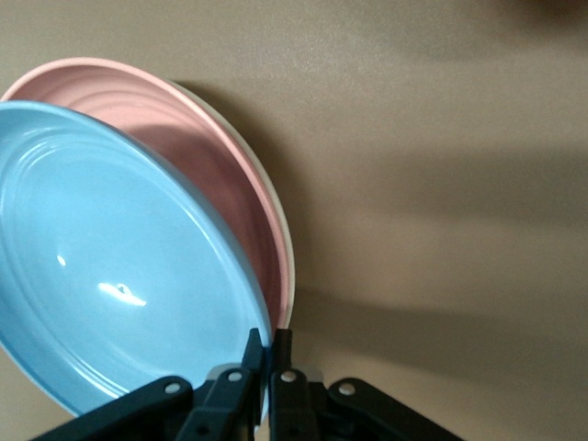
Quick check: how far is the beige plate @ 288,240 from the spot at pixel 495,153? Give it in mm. approx 98 mm
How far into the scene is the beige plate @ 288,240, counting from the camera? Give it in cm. 16.4 cm, roughly.
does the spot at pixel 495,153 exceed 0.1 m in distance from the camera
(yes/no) yes
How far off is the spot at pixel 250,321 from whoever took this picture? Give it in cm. It's 16.0 cm away.
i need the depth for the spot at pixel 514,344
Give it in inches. Estimated at 6.8 in.
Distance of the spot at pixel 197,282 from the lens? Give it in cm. Depth: 17.1 cm.
